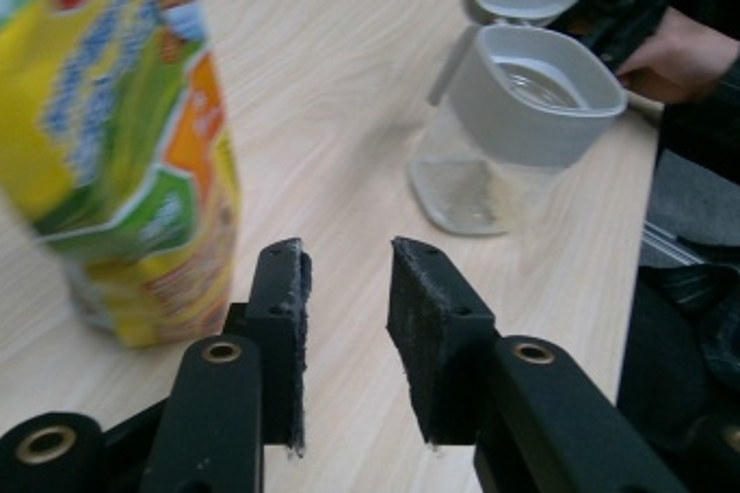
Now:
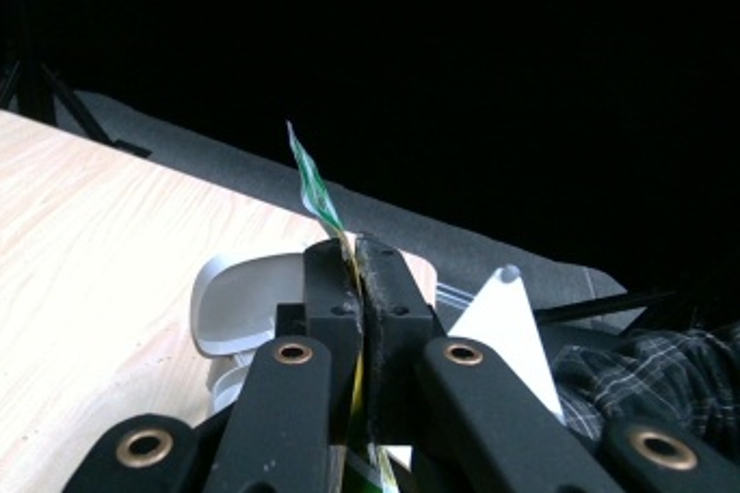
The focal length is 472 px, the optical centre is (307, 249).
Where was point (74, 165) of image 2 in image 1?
out of view
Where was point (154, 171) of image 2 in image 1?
out of view
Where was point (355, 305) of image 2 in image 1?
on the gripper
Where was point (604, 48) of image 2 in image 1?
out of view
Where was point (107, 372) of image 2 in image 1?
[325, 81]
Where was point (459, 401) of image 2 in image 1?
on the gripper
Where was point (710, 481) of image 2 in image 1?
on the gripper
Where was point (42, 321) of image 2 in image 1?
[267, 31]
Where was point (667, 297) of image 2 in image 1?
out of view
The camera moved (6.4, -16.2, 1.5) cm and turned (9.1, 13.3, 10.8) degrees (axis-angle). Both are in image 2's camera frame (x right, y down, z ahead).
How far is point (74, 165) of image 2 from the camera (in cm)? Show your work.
In image 1: out of view, so can't triangulate
Estimated depth ≈ 54.5 cm
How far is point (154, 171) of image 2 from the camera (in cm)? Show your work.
In image 1: out of view, so can't triangulate
Estimated depth ≈ 57.0 cm
